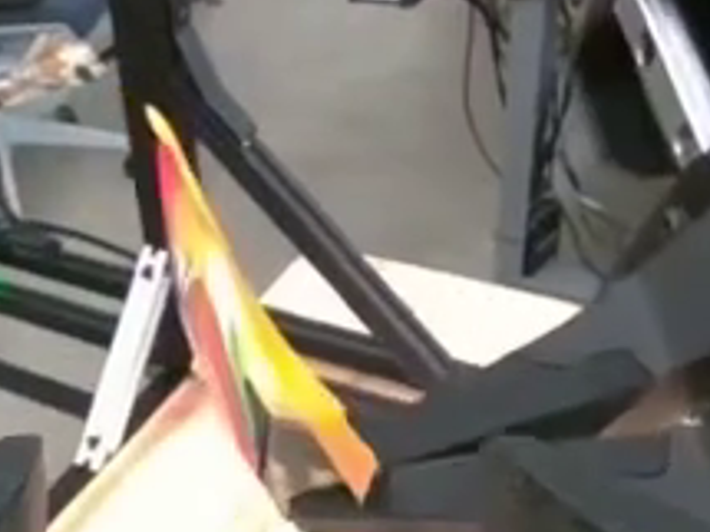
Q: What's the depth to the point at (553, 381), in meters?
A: Around 0.159 m
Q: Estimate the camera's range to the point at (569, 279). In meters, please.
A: Around 1.926 m
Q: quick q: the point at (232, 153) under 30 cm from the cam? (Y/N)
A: N
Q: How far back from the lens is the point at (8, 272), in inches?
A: Around 34.2 in
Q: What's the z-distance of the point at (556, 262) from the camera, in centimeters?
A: Around 195.7 cm
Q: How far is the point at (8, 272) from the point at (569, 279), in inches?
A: Around 48.8 in
